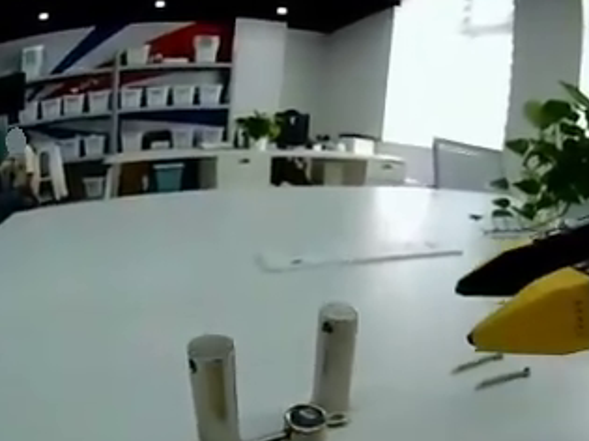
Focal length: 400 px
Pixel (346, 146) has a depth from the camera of 4.0 m.
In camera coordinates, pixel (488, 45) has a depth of 3.0 m.
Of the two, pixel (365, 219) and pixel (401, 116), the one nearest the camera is pixel (365, 219).
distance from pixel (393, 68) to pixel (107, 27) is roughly 3.9 m
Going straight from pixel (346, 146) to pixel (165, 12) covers 3.4 m.
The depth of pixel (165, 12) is 4.9 m.
